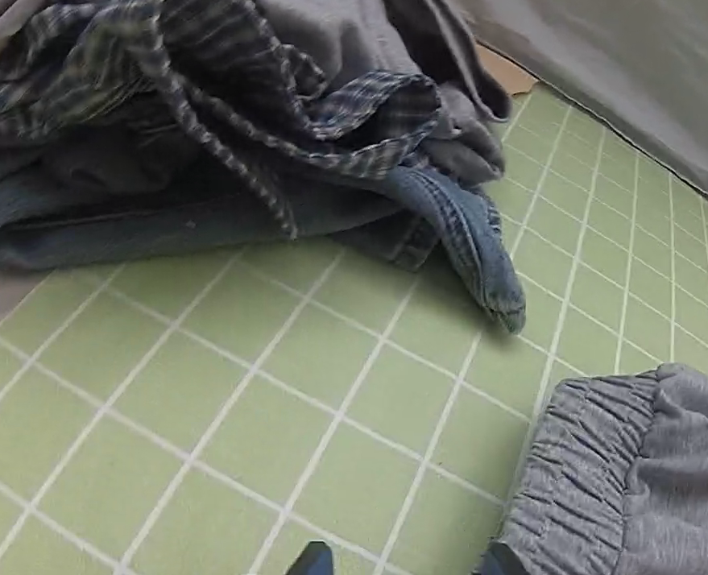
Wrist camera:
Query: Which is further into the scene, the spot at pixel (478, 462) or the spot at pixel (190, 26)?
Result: the spot at pixel (478, 462)
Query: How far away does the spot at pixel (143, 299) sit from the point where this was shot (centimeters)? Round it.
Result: 24 cm
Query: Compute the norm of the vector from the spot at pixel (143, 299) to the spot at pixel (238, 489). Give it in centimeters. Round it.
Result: 9 cm
